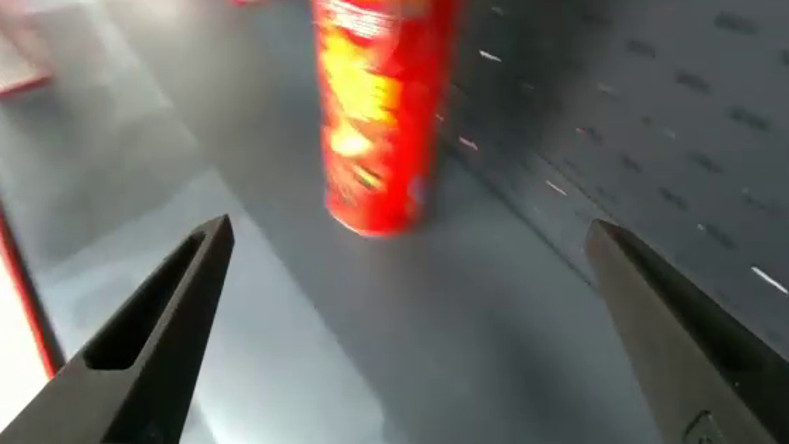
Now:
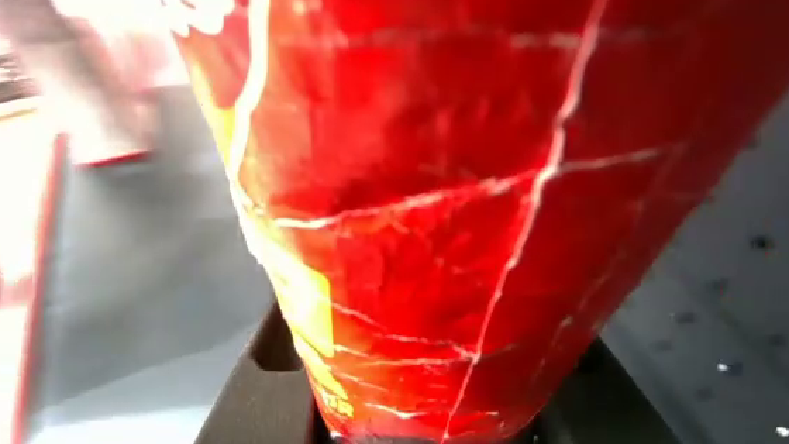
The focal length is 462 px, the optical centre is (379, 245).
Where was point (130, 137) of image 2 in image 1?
[29, 62]
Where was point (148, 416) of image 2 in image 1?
[120, 262]
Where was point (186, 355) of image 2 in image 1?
[136, 220]
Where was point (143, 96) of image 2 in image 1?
[25, 22]
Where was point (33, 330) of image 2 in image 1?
[0, 227]
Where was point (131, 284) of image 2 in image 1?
[72, 180]
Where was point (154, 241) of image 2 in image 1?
[79, 146]
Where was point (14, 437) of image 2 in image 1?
[20, 295]
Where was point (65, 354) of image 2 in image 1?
[36, 237]
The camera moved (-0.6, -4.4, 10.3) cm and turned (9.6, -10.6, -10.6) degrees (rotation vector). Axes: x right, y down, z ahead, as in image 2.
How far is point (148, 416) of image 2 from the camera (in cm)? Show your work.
Same point in image 1: (120, 262)
Lens distortion: small
Corrected for the turn = (120, 262) rotated by (-9.6, 10.6, 10.6) degrees = (215, 298)
Disparity in y = 298 − 416 = -118 px
Pixels from centre = 298 − 245 = 53 px
Depth = (focal length × move down − pixels from centre × move ahead) / disparity = (462 × (-4.4) − 53 × 10.3) / (-118) = (-2032.8 − 545.9) / (-118) = -2578.7 / (-118) = 21.9 cm
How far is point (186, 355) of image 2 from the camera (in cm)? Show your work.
Same point in image 1: (136, 220)
Lens distortion: small
Corrected for the turn = (136, 220) rotated by (-9.6, 10.6, 10.6) degrees = (238, 263)
Disparity in y = 263 − 355 = -92 px
Pixels from centre = 263 − 245 = 18 px
Depth = (focal length × move down − pixels from centre × move ahead) / disparity = (462 × (-4.4) − 18 × 10.3) / (-92) = (-2032.8 − 185.4) / (-92) = -2218.2 / (-92) = 24.1 cm
